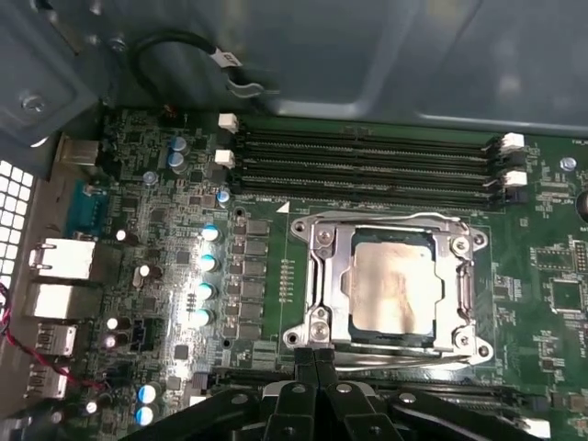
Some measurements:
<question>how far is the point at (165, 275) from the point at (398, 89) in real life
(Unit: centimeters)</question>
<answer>I'd say 14.8 cm.</answer>
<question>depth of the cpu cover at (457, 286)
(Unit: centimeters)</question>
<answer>Maybe 17.9 cm.</answer>
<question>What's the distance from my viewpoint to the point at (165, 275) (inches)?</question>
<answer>Close to 7.3 in.</answer>
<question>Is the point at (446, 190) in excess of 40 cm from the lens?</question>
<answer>no</answer>
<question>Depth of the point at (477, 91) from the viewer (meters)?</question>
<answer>I'd say 0.173 m.</answer>
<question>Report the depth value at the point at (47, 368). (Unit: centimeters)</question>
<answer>The depth is 16.0 cm.</answer>
